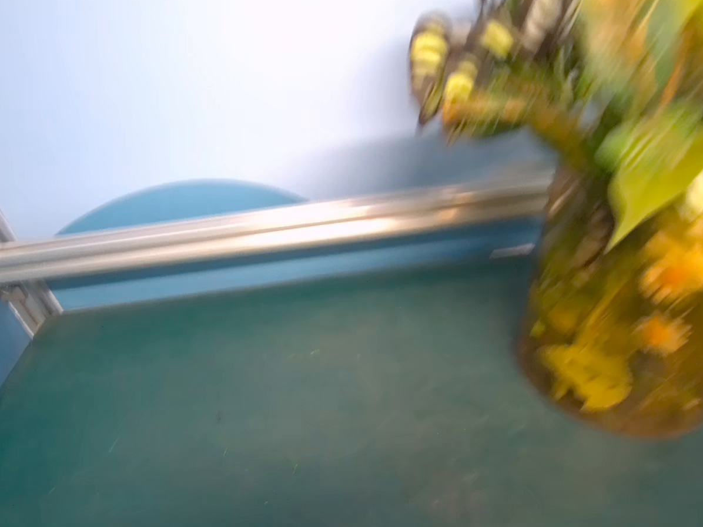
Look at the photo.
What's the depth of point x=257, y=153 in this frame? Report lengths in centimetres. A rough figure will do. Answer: Point x=257, y=153 has a depth from the camera of 41 cm.
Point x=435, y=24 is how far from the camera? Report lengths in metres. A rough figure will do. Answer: From the lens, point x=435, y=24 is about 0.24 m away.
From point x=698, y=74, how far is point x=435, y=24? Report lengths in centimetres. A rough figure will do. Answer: Taking depth into account, point x=698, y=74 and point x=435, y=24 are 12 cm apart.
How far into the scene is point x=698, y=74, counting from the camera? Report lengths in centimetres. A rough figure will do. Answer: Point x=698, y=74 has a depth from the camera of 19 cm.
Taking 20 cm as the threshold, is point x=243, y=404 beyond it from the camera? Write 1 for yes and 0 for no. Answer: 1
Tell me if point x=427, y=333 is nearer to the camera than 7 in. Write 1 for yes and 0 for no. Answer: 0
